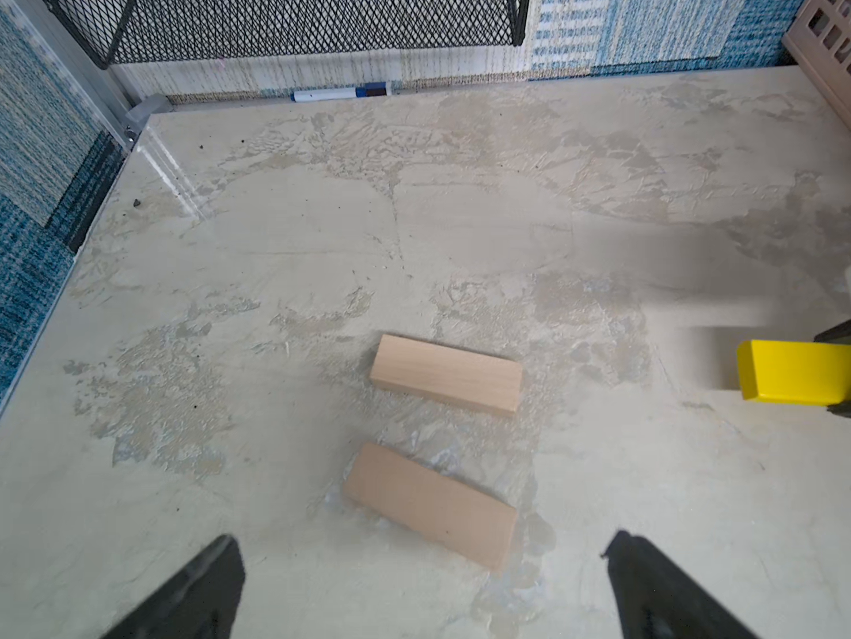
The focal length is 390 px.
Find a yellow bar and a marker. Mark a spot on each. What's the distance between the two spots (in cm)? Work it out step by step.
Yellow bar: pixel (788, 373), depth ≈ 20.3 cm
Marker: pixel (373, 90), depth ≈ 40.0 cm
Offset in the image plane ≈ 35.9 cm
Depth offset = 40.0 − 20.3 = 19.7 cm
Straight-line distance = √(offset in the image plane² + depth offset²) = √(35.9² + 19.7²) = 40.9 cm
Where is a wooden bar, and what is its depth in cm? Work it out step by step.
Pixel: (450, 375)
Edge pixels: (375, 359), (519, 391)
Span in pixels = √((519 − 375)² + (391 − 359)²) = 148 px
Real span ≈ 9.0 cm
Depth = focal length × real span / span in pixels = 390 × 9.0 / 148 = 23.7 cm
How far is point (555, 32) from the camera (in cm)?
36.9
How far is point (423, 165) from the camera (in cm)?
34.0
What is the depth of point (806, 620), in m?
0.180
